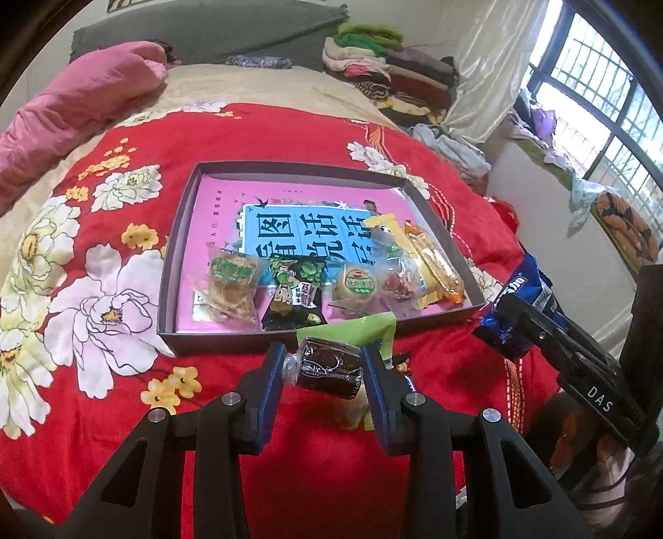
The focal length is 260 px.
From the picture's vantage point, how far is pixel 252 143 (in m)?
0.38

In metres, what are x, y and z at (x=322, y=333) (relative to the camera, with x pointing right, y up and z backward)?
(-0.003, -0.034, -0.171)

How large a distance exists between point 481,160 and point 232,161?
1426mm

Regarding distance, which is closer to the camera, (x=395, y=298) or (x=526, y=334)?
(x=526, y=334)

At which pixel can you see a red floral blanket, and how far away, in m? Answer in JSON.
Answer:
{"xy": [290, 477], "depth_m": 0.137}

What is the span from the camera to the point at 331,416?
0.17 meters

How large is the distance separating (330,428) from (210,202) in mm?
257

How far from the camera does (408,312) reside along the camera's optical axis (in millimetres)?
220

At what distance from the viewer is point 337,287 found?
213mm

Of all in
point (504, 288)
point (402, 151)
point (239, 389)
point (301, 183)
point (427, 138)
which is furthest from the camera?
point (427, 138)

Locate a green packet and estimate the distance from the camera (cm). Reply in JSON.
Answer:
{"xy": [373, 332], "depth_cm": 18.3}

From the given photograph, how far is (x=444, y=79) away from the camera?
1.25 meters

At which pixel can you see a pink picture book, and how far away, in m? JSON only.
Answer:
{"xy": [232, 199], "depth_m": 0.273}

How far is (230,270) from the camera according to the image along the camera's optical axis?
18.4cm

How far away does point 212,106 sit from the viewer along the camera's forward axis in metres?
0.45

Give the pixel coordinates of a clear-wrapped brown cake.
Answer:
(327, 367)

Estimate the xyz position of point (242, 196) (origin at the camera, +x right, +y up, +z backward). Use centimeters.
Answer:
(-10.0, 10.3, -28.0)

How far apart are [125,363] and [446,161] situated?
1.59m

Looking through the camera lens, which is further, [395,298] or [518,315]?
[395,298]

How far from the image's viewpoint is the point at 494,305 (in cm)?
14.5

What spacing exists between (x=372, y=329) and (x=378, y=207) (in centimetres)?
20.6
